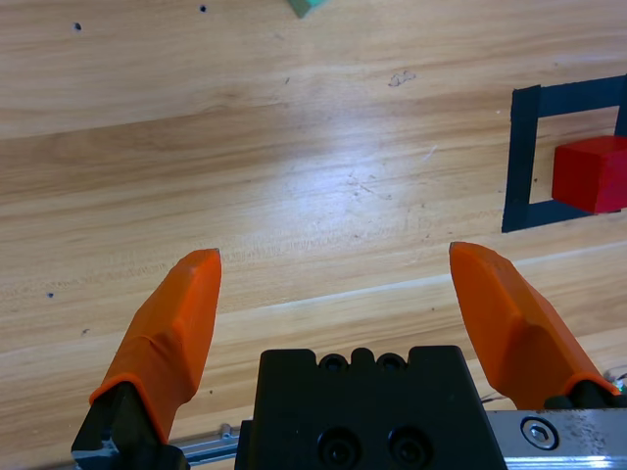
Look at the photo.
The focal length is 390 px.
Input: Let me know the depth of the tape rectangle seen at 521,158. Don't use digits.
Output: Eleven inches
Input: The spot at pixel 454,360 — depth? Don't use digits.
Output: Three inches
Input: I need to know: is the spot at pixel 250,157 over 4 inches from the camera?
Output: Yes
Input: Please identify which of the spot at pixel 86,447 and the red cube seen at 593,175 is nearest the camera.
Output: The spot at pixel 86,447
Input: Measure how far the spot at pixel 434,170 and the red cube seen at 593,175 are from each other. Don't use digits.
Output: Four inches
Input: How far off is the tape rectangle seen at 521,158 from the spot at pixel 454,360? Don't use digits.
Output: Ten inches
